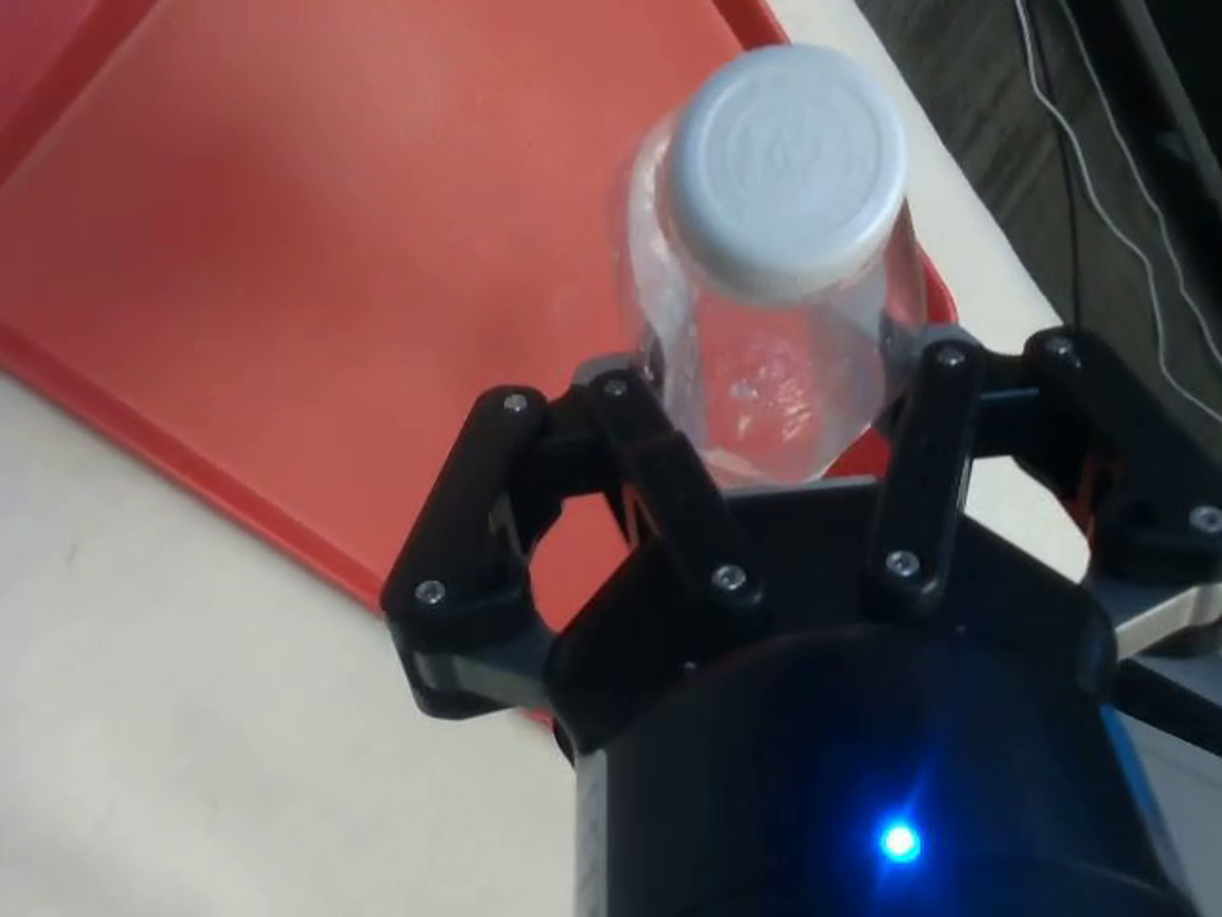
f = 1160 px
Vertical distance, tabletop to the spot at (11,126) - 16 mm
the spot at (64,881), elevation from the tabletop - 0 mm
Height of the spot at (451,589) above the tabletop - 234 mm
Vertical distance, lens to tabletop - 360 mm
